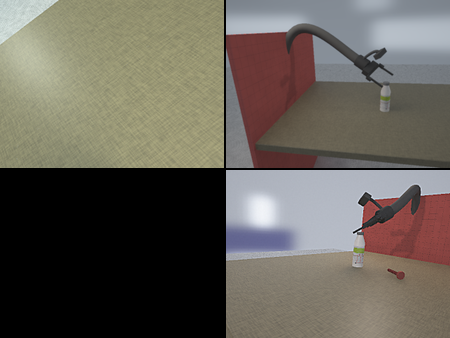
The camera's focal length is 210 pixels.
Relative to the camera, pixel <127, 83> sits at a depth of 36 cm.
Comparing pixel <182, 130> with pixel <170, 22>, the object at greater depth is pixel <170, 22>.
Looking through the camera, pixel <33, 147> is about 33 cm away.
